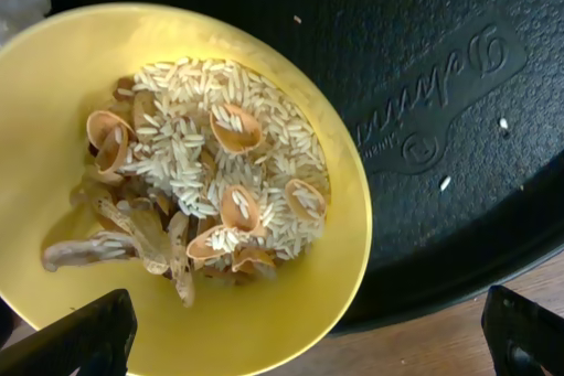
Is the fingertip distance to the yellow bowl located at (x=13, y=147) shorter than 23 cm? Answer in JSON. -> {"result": true}
